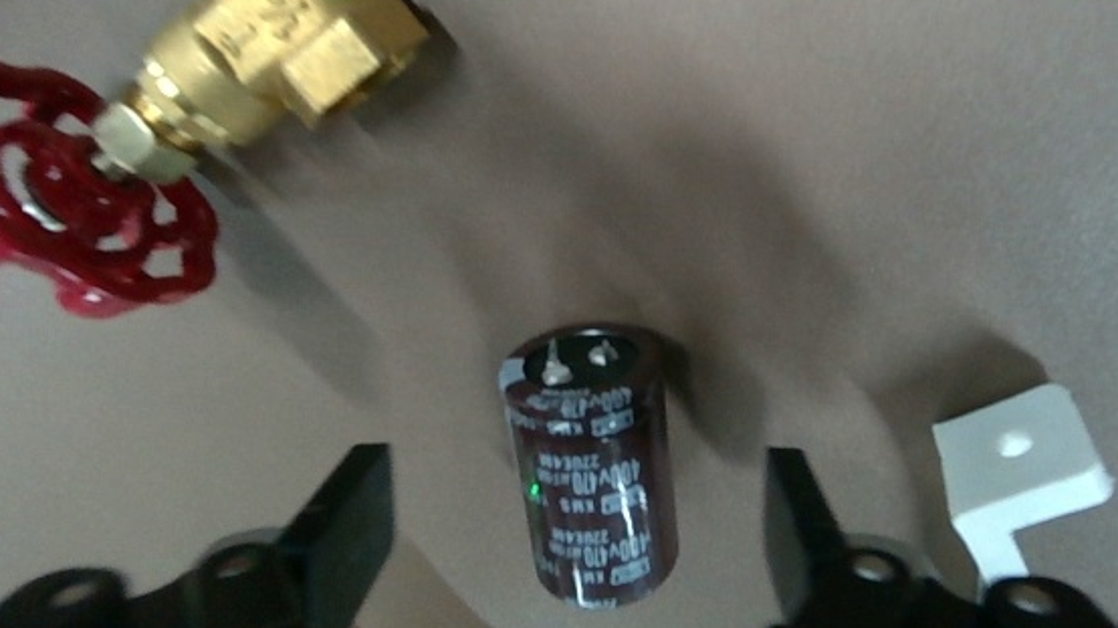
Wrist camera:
Q1. Could you tell me whether the electrolytic capacitor located at 590,471 would fit into a gap 62 mm wide?
A1. Yep.

Q2. what is distance of the red handwheel located at 130,269 to the camera
A2. Around 131 mm.

Q3. What is the longest dimension of the electrolytic capacitor located at 590,471?
A3. Around 53 mm.

Q4. Need depth of the electrolytic capacitor located at 590,471 from the camera.
A4. Around 137 mm.

